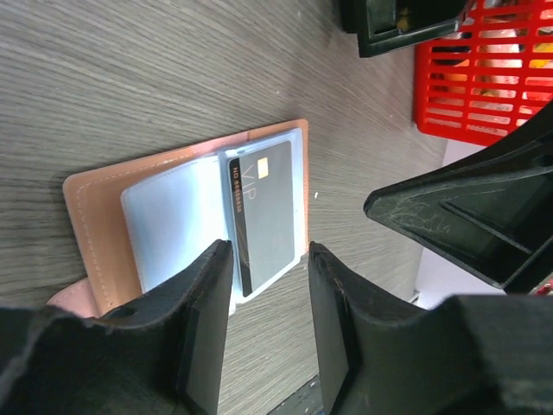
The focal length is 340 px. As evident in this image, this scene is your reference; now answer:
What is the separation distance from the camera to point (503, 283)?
0.169 metres

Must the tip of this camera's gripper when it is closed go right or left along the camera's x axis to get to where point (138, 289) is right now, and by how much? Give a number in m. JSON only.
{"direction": "left", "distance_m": 0.061}

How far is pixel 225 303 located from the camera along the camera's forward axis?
0.126 meters

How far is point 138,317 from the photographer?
70 mm

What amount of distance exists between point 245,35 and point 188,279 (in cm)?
13.9

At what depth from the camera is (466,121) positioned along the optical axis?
40.1cm

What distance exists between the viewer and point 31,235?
11.6 cm

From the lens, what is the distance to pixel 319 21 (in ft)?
0.760

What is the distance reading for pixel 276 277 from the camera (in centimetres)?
23.1

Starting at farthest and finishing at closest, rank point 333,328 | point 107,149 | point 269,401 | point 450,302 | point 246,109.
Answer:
point 269,401 → point 246,109 → point 107,149 → point 333,328 → point 450,302

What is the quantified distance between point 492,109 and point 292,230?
304mm

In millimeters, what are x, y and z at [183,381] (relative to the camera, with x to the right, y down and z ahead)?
(-19, 35, 69)

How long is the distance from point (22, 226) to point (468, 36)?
42.9 cm

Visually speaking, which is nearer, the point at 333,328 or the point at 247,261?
the point at 333,328

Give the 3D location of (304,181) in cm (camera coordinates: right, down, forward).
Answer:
(2.0, -2.1, 24.9)

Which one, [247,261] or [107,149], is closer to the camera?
[107,149]

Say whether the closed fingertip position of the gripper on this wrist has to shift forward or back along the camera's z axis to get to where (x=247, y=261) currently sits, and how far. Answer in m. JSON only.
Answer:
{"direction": "forward", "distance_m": 0.050}

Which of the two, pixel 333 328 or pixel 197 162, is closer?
pixel 333 328

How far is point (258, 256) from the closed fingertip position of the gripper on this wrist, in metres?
0.060

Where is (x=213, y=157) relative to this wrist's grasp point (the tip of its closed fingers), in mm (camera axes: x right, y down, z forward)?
(-28, -44, 19)

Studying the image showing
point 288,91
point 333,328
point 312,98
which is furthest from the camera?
point 312,98

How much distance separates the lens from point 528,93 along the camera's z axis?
0.358 m

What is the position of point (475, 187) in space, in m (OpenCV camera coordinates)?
(0.095, -0.011, 0.160)

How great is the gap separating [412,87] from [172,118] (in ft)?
1.192

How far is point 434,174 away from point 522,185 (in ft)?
0.129

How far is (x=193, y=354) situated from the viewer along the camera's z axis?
0.253ft

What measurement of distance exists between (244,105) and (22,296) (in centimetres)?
13.5
